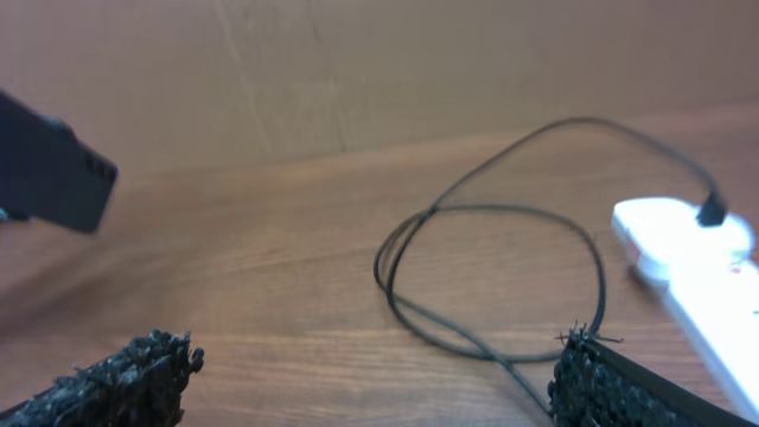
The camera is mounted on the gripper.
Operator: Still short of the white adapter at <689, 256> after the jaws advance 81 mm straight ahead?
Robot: yes
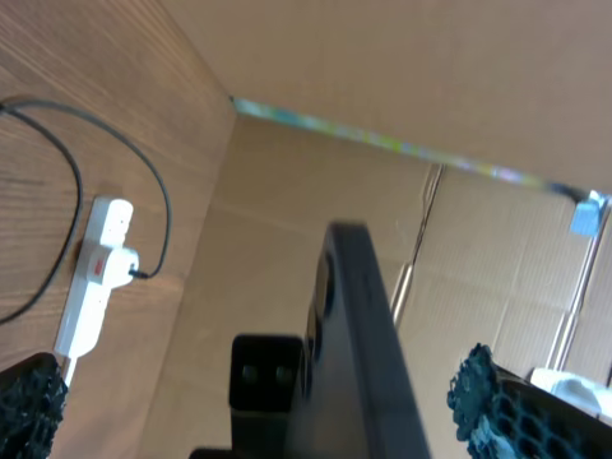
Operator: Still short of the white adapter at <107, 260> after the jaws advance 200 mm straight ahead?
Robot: yes
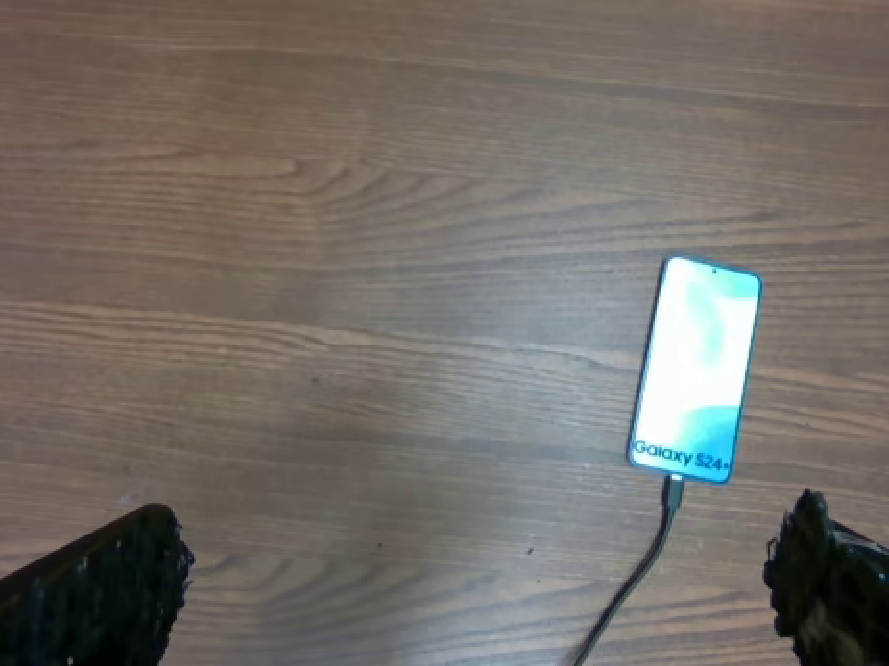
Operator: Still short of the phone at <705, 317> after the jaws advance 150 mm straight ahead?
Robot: yes
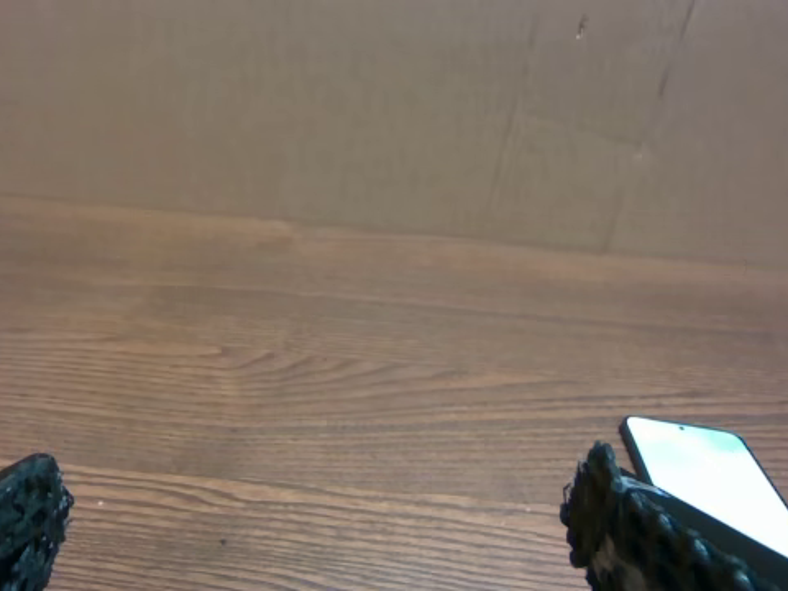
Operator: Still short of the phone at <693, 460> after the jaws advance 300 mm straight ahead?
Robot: no
